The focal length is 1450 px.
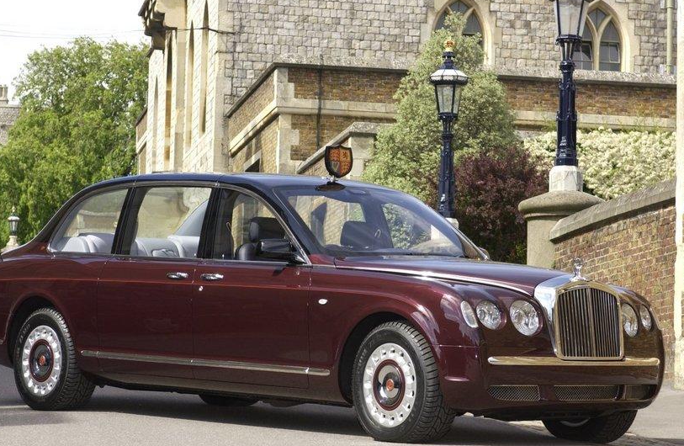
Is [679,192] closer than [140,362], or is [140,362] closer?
[140,362]

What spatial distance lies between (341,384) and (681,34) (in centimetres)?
772

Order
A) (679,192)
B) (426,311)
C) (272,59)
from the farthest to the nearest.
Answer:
(272,59) → (679,192) → (426,311)

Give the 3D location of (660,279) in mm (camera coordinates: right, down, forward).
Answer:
(3386, 603, 15370)

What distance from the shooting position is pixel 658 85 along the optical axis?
29600 mm

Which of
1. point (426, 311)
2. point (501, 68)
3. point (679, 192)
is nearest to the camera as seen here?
point (426, 311)

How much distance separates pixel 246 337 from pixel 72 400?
6.06ft

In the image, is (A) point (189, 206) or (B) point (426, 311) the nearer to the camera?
(B) point (426, 311)

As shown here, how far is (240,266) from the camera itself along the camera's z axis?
9.55 m

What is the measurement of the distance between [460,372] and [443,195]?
35.3 ft

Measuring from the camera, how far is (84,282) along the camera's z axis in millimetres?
10430

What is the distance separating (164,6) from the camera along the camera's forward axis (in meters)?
44.0

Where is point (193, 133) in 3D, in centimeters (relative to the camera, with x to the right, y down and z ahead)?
(-440, -265, 4280)

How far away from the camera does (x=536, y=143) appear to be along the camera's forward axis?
2519 centimetres

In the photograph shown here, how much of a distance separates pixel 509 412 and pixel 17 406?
14.1ft

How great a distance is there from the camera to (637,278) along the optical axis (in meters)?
15.8

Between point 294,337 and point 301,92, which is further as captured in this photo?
point 301,92

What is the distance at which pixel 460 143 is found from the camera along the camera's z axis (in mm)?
25332

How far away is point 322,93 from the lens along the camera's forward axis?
30.0 meters

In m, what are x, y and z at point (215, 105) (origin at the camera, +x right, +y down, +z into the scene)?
(-3.26, -3.03, 37.42)

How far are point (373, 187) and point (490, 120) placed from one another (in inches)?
620

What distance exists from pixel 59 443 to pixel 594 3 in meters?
30.7

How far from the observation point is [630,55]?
3729 cm
